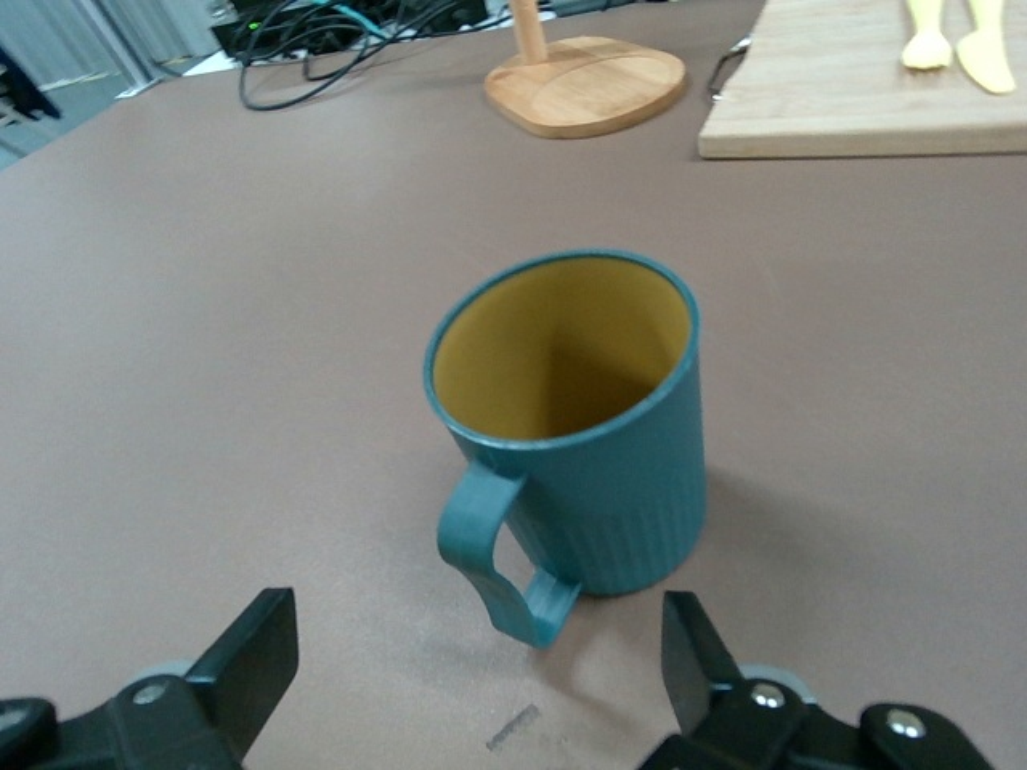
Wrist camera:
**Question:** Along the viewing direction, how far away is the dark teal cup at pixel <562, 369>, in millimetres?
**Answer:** The camera is 233 mm from the dark teal cup at pixel <562, 369>.

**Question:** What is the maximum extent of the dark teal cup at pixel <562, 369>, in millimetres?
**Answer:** It measures roughly 121 mm.

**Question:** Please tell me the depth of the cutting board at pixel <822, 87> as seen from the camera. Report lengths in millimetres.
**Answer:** Roughly 404 mm.

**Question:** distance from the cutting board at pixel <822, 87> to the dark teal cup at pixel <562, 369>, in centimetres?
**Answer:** Just about 31.5 cm.

